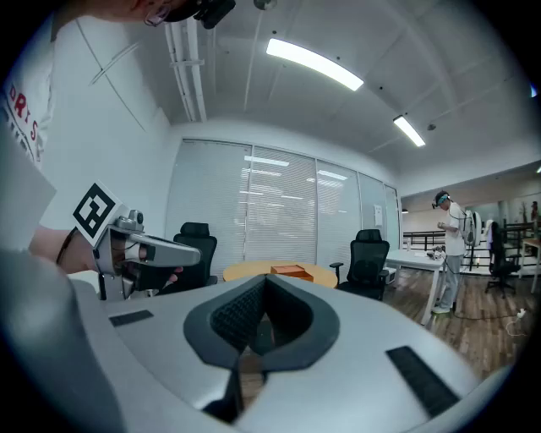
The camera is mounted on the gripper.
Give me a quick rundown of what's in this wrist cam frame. It's a fisheye view of an indoor room with white walls, ceiling light strips and a wood-look floor, with a grey and black gripper filling the foreground. Black chairs stand near a rounded wooden table in front of windows with blinds. One person is partly visible close up on the left, and another stands by a white table on the right.
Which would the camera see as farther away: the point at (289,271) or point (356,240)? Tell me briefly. Point (356,240) is the farther one.
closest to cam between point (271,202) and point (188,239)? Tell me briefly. Point (188,239) is in front.
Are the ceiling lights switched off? No, they're on.
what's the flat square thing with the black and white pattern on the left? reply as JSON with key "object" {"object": "fiducial marker"}
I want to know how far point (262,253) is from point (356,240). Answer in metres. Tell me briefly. I get 1.30m.
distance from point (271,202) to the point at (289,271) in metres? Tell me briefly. 1.08m
